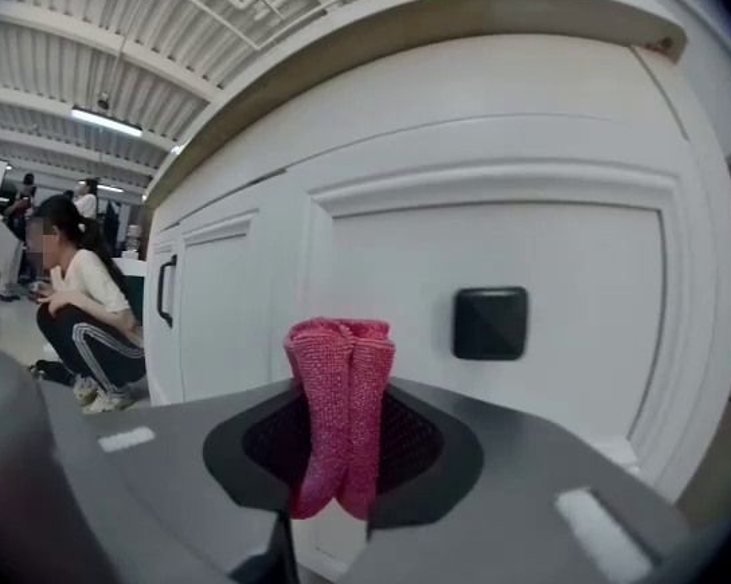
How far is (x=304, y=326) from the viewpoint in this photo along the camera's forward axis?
9.1 centimetres

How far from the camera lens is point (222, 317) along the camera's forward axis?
185 millimetres

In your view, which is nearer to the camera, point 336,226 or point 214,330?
point 336,226

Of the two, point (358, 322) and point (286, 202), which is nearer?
point (358, 322)

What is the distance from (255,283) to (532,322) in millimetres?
188

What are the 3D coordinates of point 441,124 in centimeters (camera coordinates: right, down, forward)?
(4.5, -9.5, 9.2)

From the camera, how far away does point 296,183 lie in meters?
0.137

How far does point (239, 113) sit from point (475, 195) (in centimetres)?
26.8

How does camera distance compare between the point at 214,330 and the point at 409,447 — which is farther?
the point at 214,330

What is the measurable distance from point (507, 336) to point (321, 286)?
10.4cm

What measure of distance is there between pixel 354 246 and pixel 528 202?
0.096 meters

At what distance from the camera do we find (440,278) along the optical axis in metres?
0.099

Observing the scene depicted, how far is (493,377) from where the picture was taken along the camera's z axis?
3.49 inches

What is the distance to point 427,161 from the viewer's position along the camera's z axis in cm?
9.7

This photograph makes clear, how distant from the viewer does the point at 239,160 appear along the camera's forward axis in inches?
7.16

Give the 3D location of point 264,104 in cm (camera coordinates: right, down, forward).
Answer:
(-10.8, -20.4, 15.2)

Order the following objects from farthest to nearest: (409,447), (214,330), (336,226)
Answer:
(214,330) > (336,226) > (409,447)

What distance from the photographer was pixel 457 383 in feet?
0.316

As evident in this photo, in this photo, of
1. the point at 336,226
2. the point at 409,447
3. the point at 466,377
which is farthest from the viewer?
the point at 336,226

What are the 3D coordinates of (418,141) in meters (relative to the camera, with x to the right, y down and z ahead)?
(0.032, -0.086, 0.098)

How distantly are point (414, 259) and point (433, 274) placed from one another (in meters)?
0.013

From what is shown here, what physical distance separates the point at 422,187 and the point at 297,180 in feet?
0.313

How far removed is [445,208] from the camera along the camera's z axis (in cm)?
9.6
